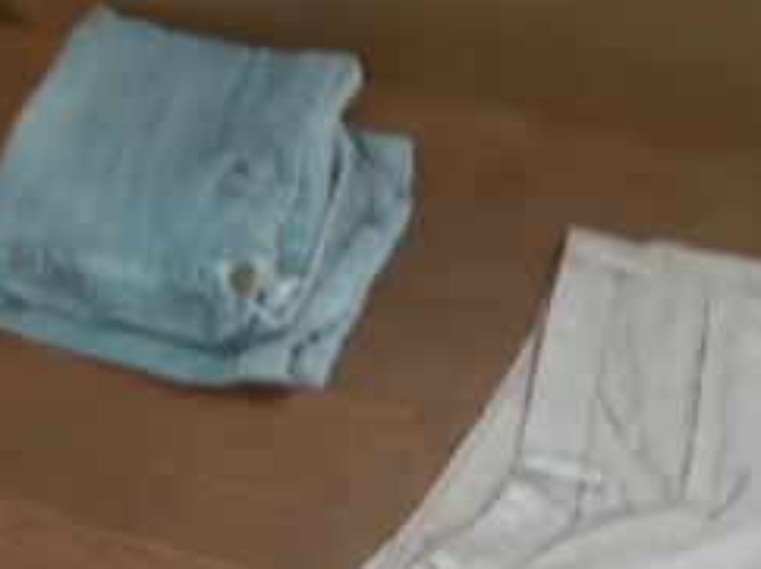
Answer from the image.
Q: Suppose the cloth located at (187, 218) gets nudged to the right in the picture; would it end up more centred?
A: yes
Q: A puck slides from the cloth located at (187, 218) horizontally toward the right border of the image. Will it go over the image's central vertical line?
A: yes
